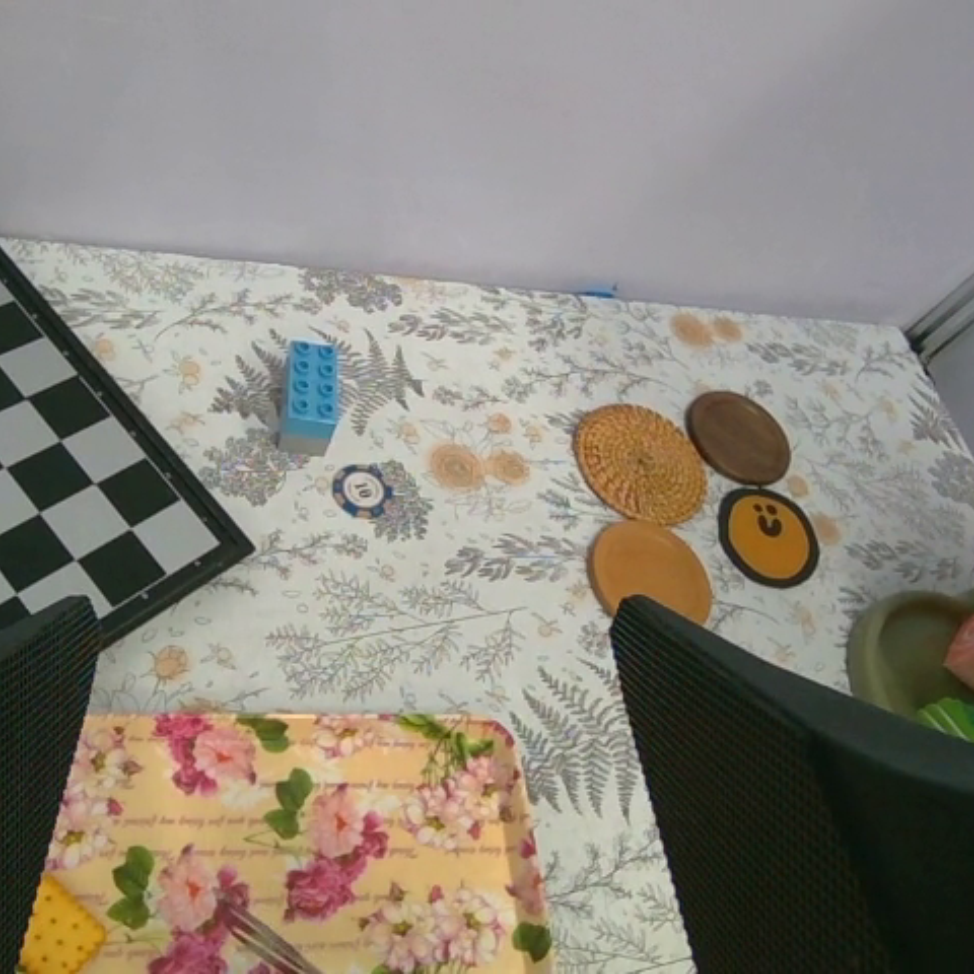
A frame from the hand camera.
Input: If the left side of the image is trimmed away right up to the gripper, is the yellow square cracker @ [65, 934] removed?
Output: Yes.
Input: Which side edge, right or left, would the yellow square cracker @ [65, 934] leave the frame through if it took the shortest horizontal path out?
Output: Left.
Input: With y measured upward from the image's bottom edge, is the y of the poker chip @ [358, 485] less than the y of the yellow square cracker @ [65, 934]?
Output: No.
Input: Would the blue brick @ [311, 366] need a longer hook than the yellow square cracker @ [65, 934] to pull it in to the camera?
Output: Yes.
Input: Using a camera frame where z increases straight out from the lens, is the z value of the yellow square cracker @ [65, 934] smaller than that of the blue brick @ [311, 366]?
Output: Yes.
